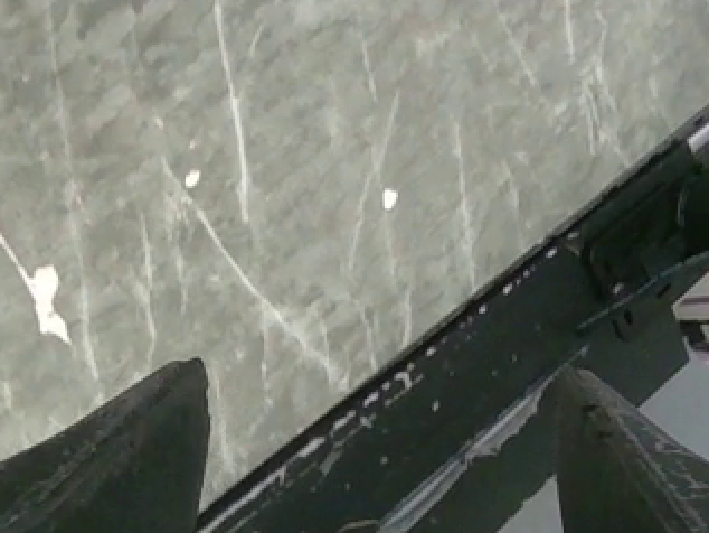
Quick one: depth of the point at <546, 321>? I'd estimate 55.7 centimetres.
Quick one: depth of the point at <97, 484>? I'd estimate 10.1 centimetres.
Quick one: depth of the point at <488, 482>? I'd estimate 53.6 centimetres.
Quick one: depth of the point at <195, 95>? I'd estimate 44.5 centimetres.
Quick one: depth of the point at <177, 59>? I'd estimate 43.9 centimetres.
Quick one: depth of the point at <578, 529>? I'd estimate 12.6 centimetres.
